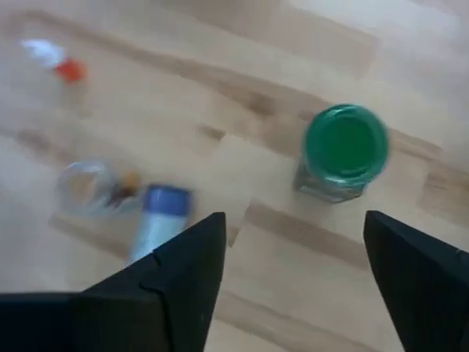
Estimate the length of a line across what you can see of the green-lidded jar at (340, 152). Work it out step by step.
Physical size ≈ 4.3 cm
Opposite edges: (303, 138), (383, 169)
Size in the image = √((383 − 303)² + (169 − 138)²) = 86 px
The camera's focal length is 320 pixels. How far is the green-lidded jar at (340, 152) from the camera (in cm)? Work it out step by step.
Depth = focal length × physical size ÷ size in the image = 320 × 4.3 ÷ 86 = 16.0 cm
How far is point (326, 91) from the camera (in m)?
0.278
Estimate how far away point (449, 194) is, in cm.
26.2
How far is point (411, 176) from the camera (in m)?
0.265
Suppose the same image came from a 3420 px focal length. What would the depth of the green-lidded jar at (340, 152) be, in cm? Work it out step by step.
Depth = focal length × physical size ÷ size in the image = 3420 × 4.3 ÷ 86 = 171.0 cm
